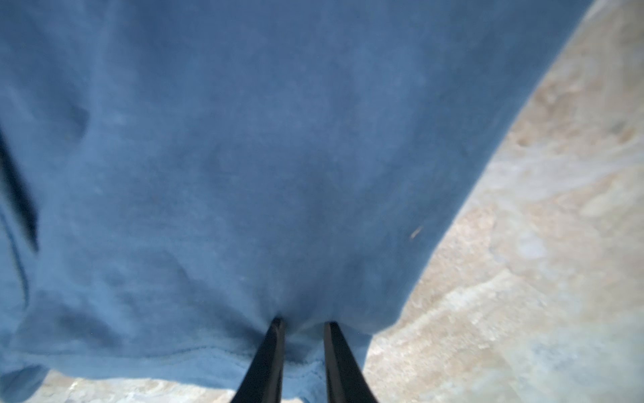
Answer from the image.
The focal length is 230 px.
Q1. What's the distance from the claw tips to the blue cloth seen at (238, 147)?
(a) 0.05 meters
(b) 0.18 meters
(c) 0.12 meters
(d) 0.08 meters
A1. d

